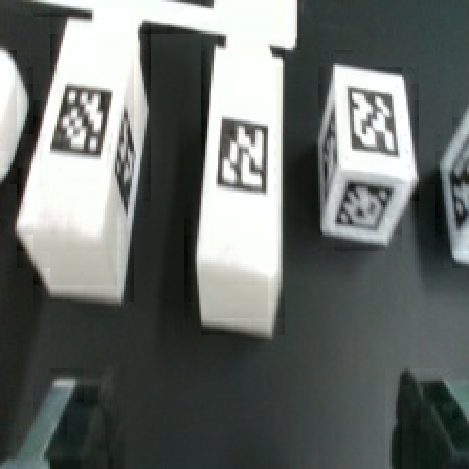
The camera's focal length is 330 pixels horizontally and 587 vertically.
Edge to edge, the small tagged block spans 4.1 centimeters.
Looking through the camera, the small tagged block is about 13.5 centimeters away.
